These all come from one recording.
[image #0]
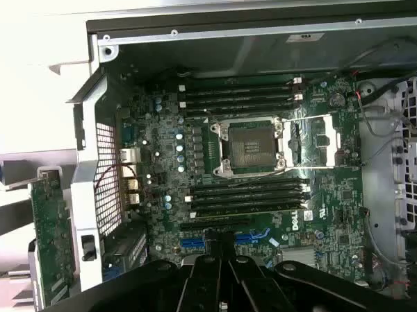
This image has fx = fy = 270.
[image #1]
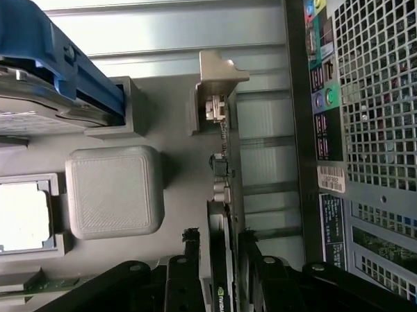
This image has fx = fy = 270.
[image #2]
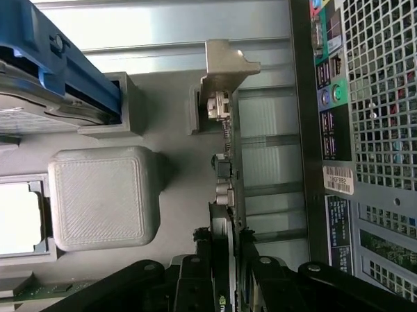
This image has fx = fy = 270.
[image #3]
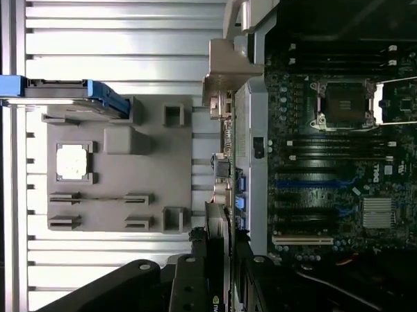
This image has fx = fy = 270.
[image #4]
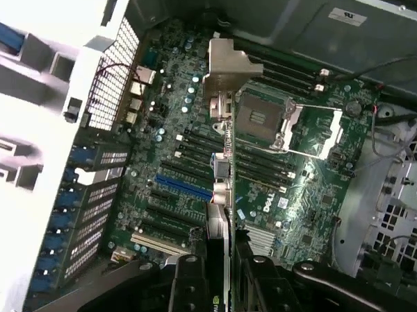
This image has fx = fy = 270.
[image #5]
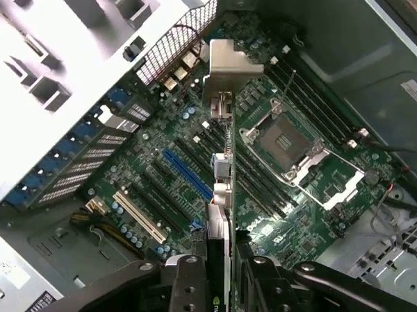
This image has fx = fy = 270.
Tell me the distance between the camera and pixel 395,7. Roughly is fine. The camera is 205mm from pixel 395,7.
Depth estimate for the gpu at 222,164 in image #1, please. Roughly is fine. 153mm or so.
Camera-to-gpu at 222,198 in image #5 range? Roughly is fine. The depth is 155mm.
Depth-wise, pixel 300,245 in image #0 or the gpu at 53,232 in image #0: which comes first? Should be the gpu at 53,232 in image #0.
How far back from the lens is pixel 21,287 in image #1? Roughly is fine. About 193mm.
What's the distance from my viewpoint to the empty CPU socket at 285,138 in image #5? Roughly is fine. Estimated at 354mm.
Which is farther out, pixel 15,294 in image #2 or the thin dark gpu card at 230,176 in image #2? Pixel 15,294 in image #2, by depth.
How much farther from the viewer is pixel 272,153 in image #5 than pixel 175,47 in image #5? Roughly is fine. By about 76mm.
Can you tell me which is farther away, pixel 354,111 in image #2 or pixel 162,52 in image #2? The more distant is pixel 162,52 in image #2.
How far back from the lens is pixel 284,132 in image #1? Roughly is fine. Estimated at 234mm.
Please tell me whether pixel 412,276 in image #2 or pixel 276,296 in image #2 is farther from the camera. Pixel 412,276 in image #2, it's more distant.
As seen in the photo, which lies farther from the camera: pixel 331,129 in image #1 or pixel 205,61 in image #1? It would be pixel 331,129 in image #1.
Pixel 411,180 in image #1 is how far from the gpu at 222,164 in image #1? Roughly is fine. Around 92mm, point to point.
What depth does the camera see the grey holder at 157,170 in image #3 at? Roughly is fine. 412mm or so.
